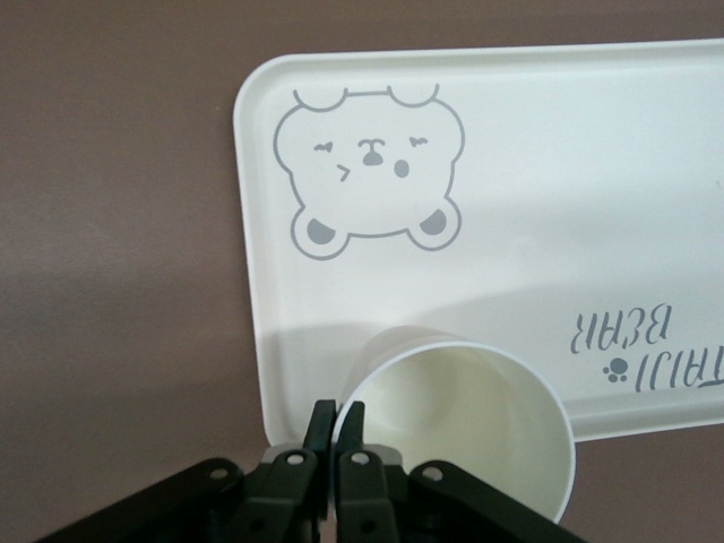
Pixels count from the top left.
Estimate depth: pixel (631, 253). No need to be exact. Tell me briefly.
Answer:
Looks like 26 cm.
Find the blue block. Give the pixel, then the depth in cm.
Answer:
I can't see the blue block here.
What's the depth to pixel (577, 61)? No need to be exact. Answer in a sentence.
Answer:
I'd say 24 cm.
